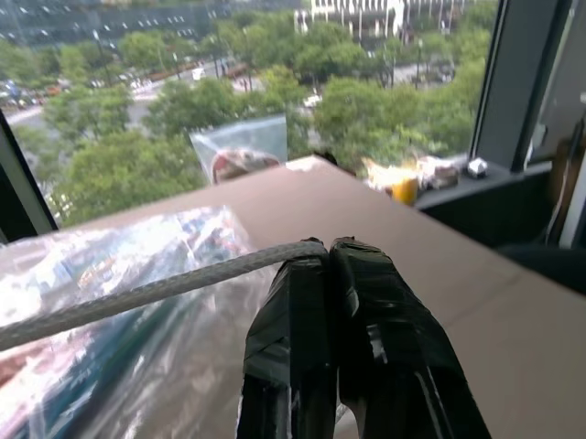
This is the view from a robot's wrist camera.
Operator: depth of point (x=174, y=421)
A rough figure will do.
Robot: 18 centimetres
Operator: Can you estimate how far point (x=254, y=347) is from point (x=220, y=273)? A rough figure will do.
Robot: 2 centimetres
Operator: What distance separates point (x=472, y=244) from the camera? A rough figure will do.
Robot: 34 centimetres
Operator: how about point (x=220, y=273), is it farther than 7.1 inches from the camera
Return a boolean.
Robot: false
